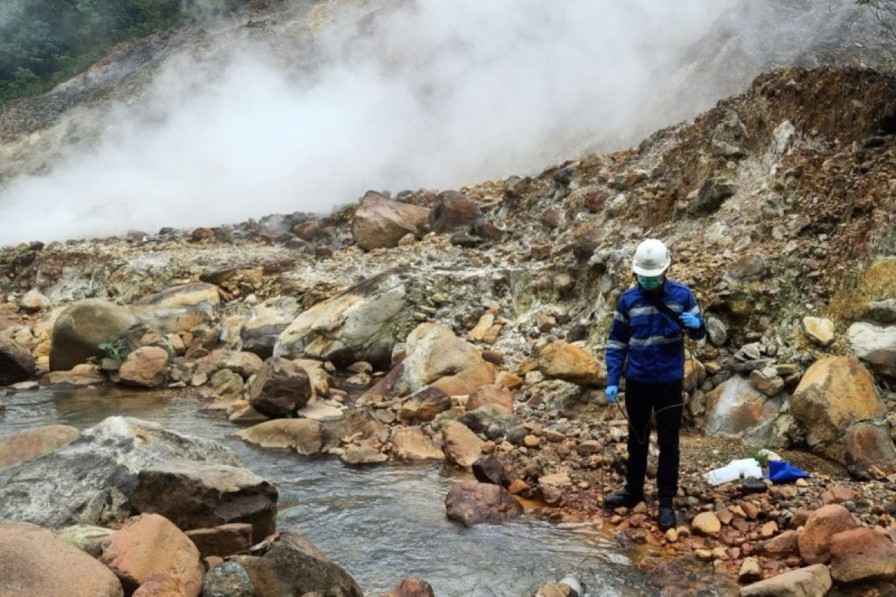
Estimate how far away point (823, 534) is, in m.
3.578
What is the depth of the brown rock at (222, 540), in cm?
352.9
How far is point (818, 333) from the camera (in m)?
5.398
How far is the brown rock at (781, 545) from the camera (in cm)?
378.7
